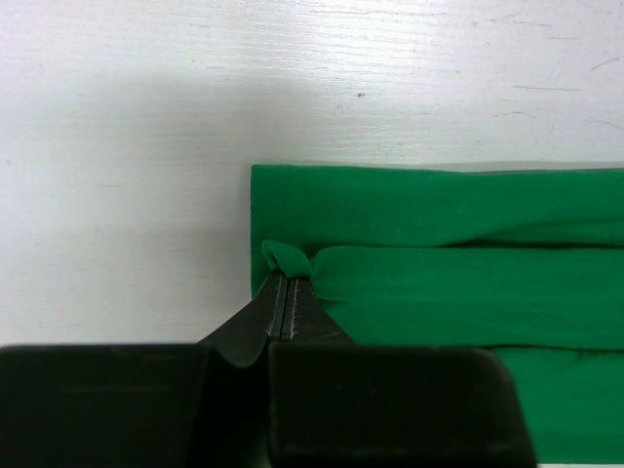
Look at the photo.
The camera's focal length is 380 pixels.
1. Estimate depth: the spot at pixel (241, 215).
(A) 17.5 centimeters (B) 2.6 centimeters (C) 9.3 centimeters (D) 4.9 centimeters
(A) 17.5 centimeters
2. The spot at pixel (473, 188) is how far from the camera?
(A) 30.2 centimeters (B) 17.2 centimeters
(B) 17.2 centimeters
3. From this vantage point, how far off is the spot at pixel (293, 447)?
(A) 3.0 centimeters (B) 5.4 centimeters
(A) 3.0 centimeters
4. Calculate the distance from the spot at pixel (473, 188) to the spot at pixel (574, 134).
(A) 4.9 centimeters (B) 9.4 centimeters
(A) 4.9 centimeters
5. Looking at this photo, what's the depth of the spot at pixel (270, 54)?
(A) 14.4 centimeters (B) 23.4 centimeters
(A) 14.4 centimeters
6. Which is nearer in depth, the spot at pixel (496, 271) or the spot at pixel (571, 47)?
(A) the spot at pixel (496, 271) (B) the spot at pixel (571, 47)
(B) the spot at pixel (571, 47)
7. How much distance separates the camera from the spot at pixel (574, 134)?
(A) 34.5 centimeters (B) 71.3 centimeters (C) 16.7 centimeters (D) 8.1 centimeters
(C) 16.7 centimeters
